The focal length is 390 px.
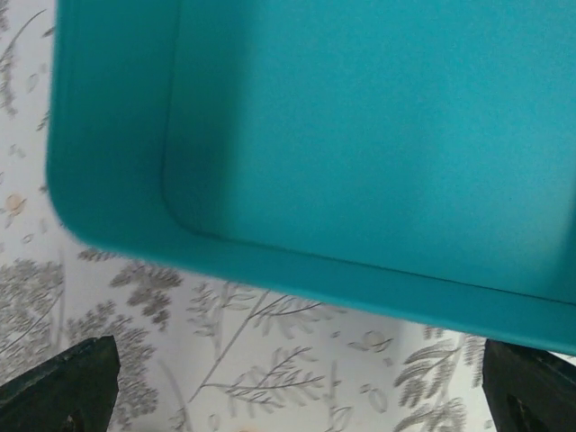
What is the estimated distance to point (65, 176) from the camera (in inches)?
4.31

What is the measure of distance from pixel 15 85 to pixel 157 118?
9.1 cm

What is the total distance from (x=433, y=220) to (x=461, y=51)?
0.06m

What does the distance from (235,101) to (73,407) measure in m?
0.11

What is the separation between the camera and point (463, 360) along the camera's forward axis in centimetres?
13.4

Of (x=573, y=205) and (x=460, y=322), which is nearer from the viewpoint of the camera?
(x=460, y=322)

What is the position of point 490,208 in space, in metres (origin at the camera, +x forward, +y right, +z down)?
(0.126, 0.066, -0.003)

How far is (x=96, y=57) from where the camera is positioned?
4.48 inches

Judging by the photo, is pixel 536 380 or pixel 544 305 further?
pixel 544 305

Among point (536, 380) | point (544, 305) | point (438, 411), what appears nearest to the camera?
point (536, 380)

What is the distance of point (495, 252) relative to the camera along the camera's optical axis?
0.13m

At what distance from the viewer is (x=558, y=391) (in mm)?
68

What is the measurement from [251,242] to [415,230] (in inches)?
2.34

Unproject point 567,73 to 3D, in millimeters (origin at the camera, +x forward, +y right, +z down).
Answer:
(118, 86, -44)

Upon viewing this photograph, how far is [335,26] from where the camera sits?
13.7 centimetres

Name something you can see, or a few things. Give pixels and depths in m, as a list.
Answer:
- tray wall (267, 260): 0.131 m

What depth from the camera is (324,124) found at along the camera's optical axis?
0.457 ft

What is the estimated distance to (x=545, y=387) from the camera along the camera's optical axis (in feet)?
0.23
